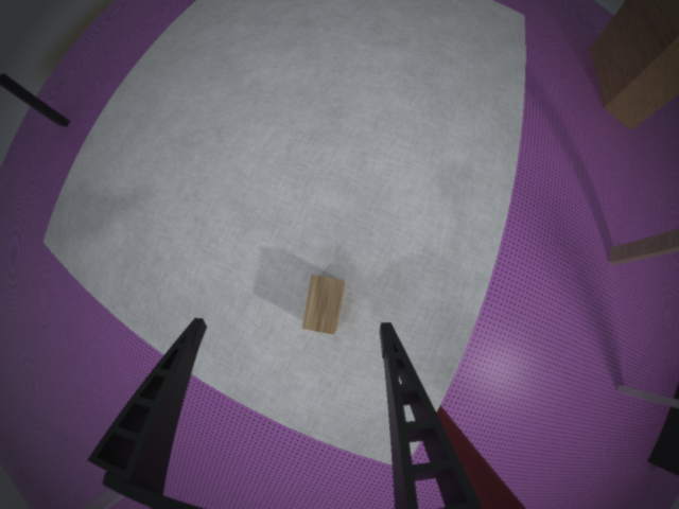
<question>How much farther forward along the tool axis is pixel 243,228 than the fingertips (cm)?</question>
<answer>Looks like 22.1 cm.</answer>
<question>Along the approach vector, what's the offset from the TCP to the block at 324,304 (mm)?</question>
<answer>About 113 mm along the axis.</answer>
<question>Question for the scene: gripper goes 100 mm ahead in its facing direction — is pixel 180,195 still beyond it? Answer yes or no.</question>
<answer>yes</answer>
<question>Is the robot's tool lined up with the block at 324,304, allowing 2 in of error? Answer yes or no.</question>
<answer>no</answer>
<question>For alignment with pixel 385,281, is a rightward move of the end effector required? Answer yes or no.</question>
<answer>yes</answer>
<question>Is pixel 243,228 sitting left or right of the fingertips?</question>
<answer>Hmm, left.</answer>
